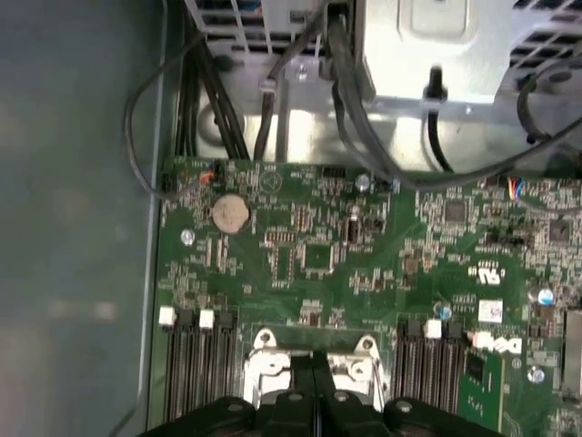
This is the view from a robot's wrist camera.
How far is it from the point at (x=93, y=108) over to the green motherboard at (x=308, y=254)?
Options: 61mm | 241mm | 31mm | 122mm
122mm
Give the depth of the green motherboard at (x=308, y=254) relative to the camera.
Options: 313mm | 198mm
198mm
Report the depth difference of the point at (x=560, y=362) with respect to the point at (x=345, y=391).
Options: 41mm | 83mm
83mm
Guess how far the point at (x=375, y=275) is from the lens.
Options: 597mm | 197mm | 343mm | 1039mm
197mm
